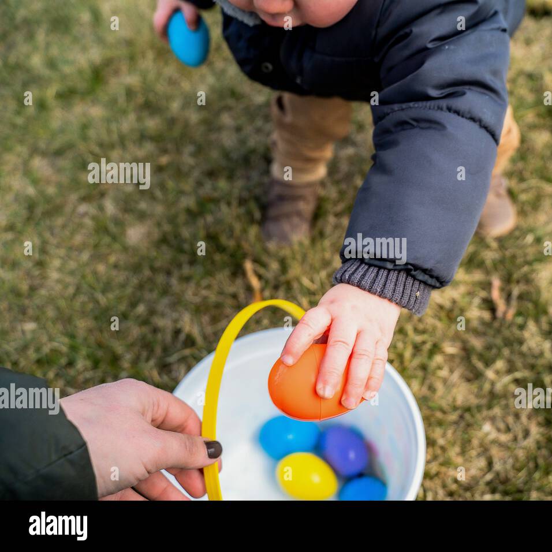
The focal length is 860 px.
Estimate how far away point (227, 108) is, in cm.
105.0
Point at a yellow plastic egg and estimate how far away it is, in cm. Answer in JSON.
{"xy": [306, 477], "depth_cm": 75.2}
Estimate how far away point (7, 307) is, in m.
0.891
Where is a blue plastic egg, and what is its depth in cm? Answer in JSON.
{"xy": [287, 436], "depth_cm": 77.9}
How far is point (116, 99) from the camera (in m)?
1.053
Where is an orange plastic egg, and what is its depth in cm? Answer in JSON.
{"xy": [303, 388], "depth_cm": 58.5}
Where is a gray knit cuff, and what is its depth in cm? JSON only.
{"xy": [385, 284], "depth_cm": 60.2}
